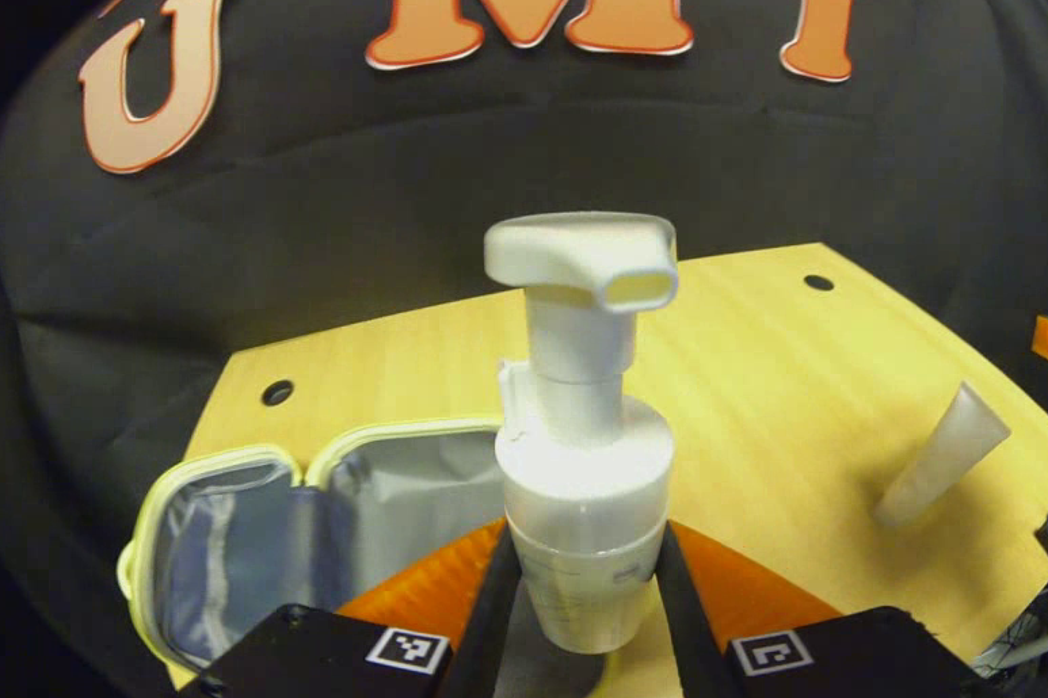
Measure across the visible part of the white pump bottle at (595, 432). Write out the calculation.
True size ≈ 4.2 cm
Opposite edges: (499, 438), (670, 428)
Apparent size = √((670 − 499)² + (438 − 428)²) = 171 px
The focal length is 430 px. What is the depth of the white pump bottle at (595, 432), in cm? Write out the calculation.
Depth = focal length × true size / apparent size = 430 × 4.2 / 171 = 10.6 cm
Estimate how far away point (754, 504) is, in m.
0.356
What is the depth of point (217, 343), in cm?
55.7
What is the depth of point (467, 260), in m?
0.606
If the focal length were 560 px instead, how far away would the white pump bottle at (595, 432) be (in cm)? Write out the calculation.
Depth = focal length × true size / apparent size = 560 × 4.2 / 171 = 13.8 cm
